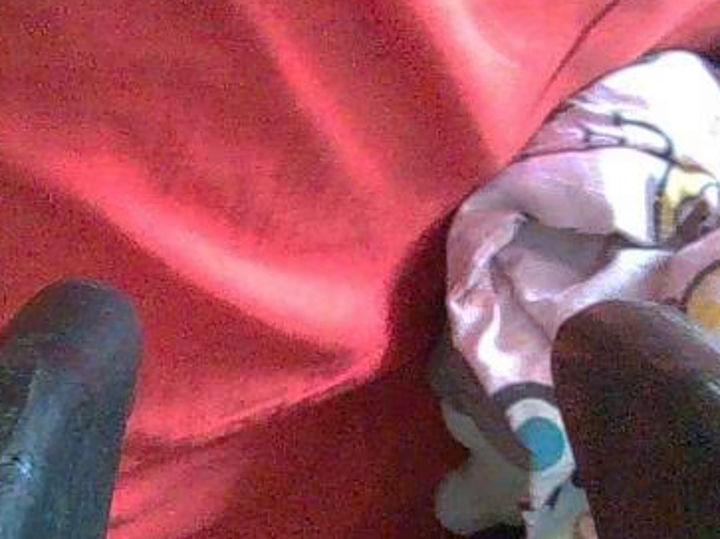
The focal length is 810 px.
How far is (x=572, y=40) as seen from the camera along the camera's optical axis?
1.011 feet

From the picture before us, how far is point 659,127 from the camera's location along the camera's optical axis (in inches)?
17.06

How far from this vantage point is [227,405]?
31.9 centimetres

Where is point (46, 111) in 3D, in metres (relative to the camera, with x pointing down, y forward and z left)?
(-0.032, 0.157, 0.064)

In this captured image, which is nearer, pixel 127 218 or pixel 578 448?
pixel 578 448

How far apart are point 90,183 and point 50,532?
0.12 metres

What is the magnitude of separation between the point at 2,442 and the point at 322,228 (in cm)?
20.6

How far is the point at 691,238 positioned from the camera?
43.2cm

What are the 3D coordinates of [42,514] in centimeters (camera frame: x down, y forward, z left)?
(2.0, 6.3, 2.6)

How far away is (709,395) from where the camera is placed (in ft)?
0.25

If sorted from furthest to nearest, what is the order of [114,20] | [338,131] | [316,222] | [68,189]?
[316,222]
[338,131]
[68,189]
[114,20]

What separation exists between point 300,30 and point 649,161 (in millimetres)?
295

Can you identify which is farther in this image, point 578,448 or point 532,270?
point 532,270

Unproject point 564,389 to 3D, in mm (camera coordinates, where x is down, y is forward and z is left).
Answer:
(15, 104, -26)

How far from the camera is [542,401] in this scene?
1.299 ft

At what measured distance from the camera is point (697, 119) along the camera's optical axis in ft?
1.49

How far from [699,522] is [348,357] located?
0.995 feet

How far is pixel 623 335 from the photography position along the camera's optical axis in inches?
3.60

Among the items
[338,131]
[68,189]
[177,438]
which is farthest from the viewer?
[177,438]

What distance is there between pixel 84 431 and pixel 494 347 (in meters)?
0.35

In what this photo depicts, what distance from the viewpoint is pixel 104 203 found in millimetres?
180

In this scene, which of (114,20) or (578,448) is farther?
(114,20)

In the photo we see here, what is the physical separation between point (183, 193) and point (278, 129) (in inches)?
1.12
